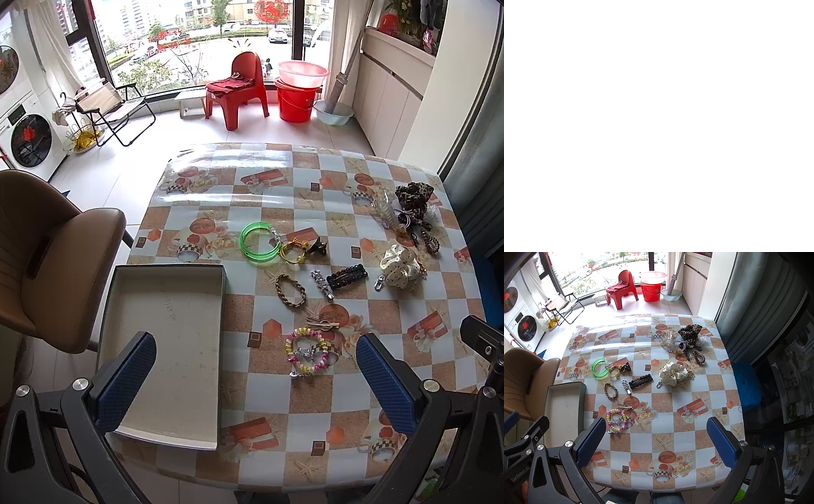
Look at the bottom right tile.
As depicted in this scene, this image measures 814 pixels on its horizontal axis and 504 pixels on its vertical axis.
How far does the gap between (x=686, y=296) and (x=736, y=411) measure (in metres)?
1.621

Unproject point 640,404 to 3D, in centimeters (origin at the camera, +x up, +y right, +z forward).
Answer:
(-6.2, -4.9, 37.2)

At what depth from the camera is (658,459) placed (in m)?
0.304

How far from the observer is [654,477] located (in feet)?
0.907

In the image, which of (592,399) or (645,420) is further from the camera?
(592,399)

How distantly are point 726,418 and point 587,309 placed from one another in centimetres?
243.0

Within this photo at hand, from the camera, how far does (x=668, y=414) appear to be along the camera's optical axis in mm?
357

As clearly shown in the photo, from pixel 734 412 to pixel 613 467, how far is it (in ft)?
1.457

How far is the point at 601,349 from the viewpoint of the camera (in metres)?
0.462

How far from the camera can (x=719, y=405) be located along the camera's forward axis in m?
0.363

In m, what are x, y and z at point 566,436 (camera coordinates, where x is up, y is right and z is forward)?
(-0.195, -0.334, 0.318)

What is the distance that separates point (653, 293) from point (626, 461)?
1.862 meters

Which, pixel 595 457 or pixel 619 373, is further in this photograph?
pixel 619 373

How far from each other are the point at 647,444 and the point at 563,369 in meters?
0.484

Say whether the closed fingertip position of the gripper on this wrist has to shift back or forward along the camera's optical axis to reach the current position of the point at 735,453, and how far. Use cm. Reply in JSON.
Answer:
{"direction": "back", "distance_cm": 7.1}

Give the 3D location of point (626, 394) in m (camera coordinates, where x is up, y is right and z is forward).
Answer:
(-0.033, -0.098, 0.385)

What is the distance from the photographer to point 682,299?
1.508m

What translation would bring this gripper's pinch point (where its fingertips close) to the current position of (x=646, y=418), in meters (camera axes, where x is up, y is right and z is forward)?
(-0.068, -0.029, 0.225)

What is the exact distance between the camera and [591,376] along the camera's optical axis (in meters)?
0.413

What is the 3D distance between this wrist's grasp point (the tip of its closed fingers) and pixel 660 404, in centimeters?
24.3

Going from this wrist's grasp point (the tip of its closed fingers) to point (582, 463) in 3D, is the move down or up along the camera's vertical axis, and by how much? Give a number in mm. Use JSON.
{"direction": "down", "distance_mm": 24}

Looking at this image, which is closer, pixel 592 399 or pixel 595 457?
pixel 595 457

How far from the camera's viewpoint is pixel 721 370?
0.411m

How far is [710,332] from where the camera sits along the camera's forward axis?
482mm

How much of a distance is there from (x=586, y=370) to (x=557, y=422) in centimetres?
25.3
